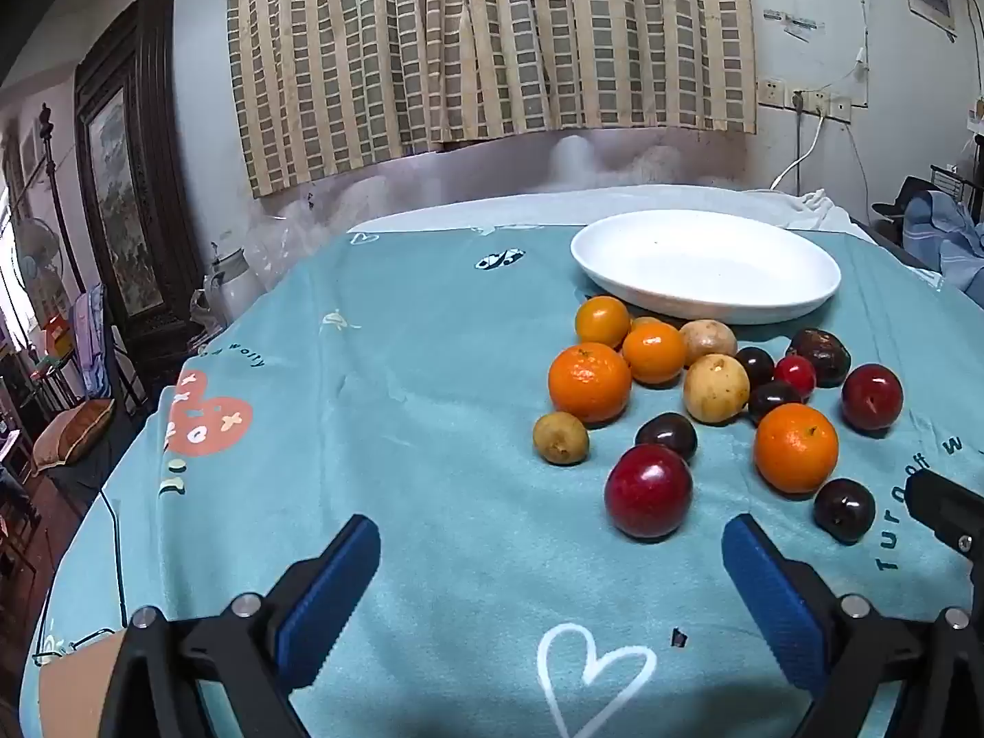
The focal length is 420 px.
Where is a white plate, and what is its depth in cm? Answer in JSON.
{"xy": [680, 263], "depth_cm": 39.0}
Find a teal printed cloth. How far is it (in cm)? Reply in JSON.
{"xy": [505, 659], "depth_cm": 13.5}
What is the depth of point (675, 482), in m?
0.162
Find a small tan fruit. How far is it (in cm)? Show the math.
Position in the image: (558, 433)
Edges: (533, 438), (588, 438)
Size in pixels = 588 - 533 = 55 px
Actual size ≈ 2.7 cm
Distance from the camera = focal length × actual size / size in pixels = 420 × 2.7 / 55 = 20.6 cm
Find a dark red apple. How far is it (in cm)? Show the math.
Position in the image: (646, 495)
Edges: (633, 537), (663, 446)
Size in pixels = √((663 - 633)² + (537 - 446)²) = 96 px
Actual size ≈ 4.0 cm
Distance from the camera = focal length × actual size / size in pixels = 420 × 4.0 / 96 = 17.5 cm
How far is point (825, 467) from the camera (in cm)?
16.5
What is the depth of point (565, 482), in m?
0.204
